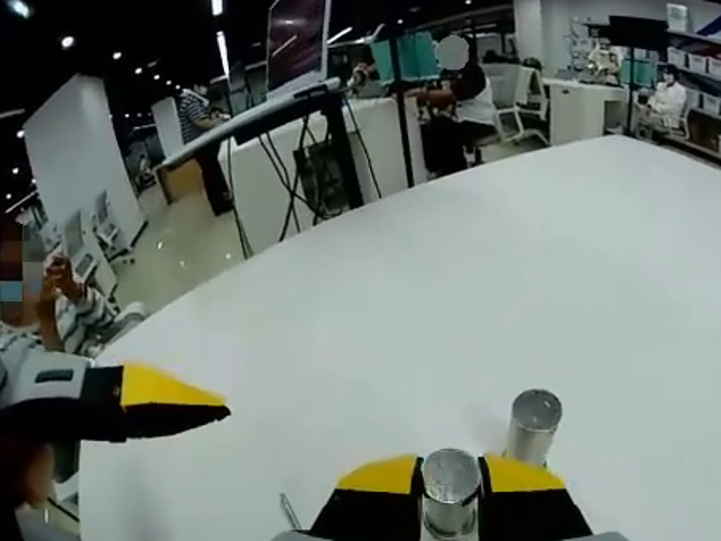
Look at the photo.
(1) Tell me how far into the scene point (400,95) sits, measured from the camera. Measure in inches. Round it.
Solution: Close to 59 inches.
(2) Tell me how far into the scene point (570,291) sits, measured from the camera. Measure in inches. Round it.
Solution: Close to 9 inches.
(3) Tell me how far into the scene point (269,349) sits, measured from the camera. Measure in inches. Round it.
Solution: Close to 11 inches.
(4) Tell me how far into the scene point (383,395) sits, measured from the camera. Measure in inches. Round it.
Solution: Close to 8 inches.
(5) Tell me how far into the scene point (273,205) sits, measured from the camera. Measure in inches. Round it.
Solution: Close to 73 inches.
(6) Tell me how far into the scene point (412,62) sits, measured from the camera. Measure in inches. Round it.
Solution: Close to 54 inches.
